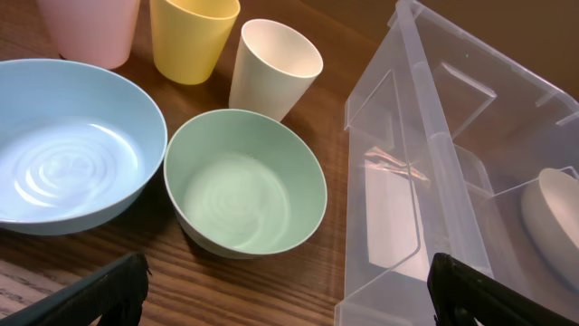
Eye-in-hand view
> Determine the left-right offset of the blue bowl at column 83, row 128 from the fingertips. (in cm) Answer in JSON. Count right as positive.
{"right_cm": -15.5}
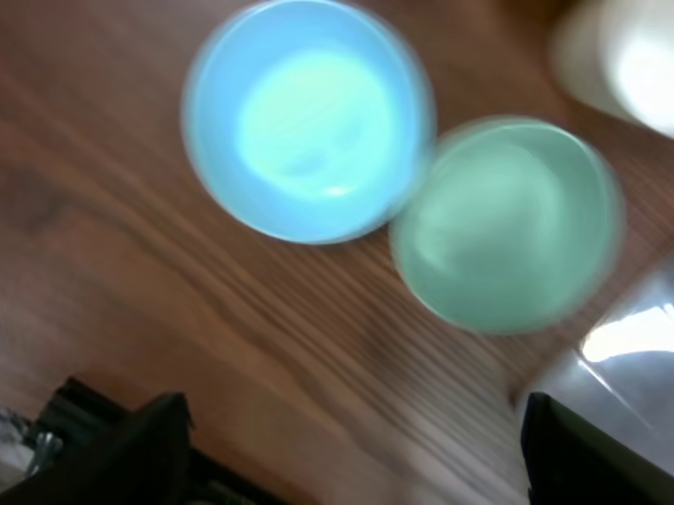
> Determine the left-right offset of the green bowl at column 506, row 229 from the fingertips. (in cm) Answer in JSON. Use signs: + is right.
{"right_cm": 9.2}
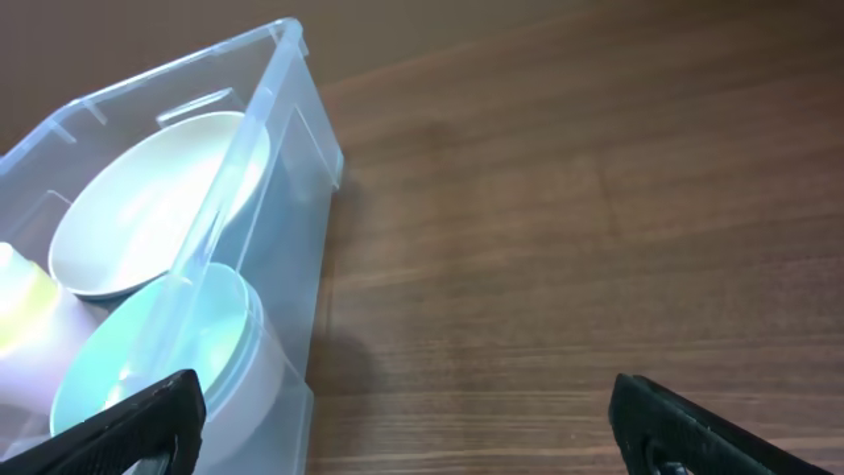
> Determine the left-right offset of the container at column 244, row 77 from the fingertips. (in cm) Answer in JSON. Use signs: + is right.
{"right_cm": -16.4}
